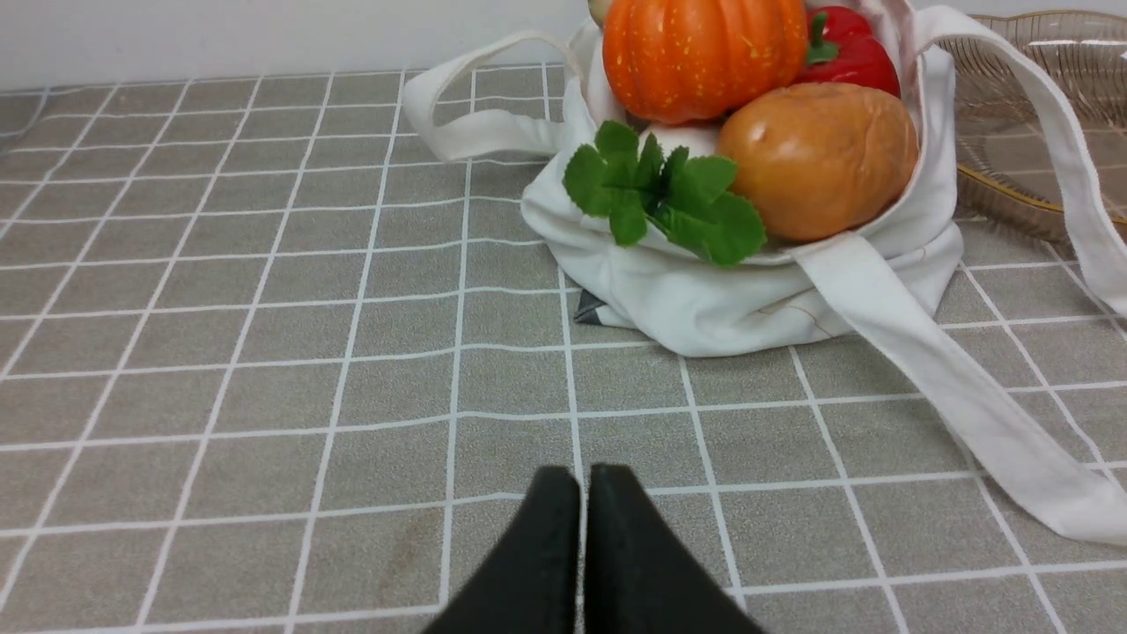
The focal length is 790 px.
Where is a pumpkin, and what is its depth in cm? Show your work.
Pixel: (704, 53)
Edge pixels: (603, 62), (806, 62)
Apparent size = 806 - 603 = 203 px
Physical size ≈ 8.1 cm
Depth = focal length * physical size / apparent size = 790 * 8.1 / 203 = 31.5 cm
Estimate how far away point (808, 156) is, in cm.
28.9
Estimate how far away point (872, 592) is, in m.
0.26
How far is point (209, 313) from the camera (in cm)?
36.2
